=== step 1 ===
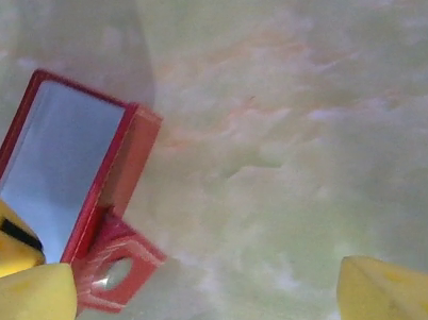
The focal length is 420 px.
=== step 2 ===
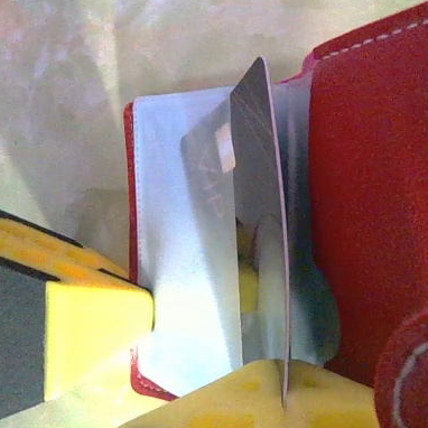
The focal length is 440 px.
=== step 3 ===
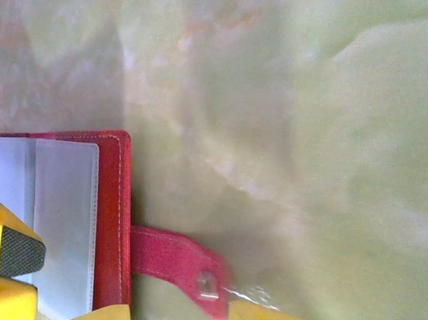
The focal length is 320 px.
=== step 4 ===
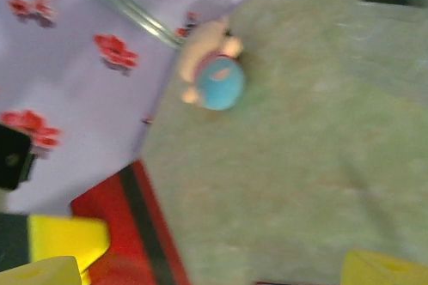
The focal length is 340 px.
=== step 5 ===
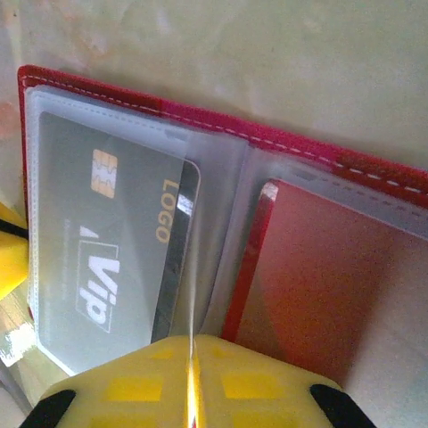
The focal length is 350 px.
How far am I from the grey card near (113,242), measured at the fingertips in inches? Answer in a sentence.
I'd put it at 1.4 in.

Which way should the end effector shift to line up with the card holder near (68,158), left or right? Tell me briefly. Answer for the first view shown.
Left, judging by the image.

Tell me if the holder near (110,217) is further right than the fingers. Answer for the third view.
No.

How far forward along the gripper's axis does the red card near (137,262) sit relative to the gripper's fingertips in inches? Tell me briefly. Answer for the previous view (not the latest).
About 2.2 in.

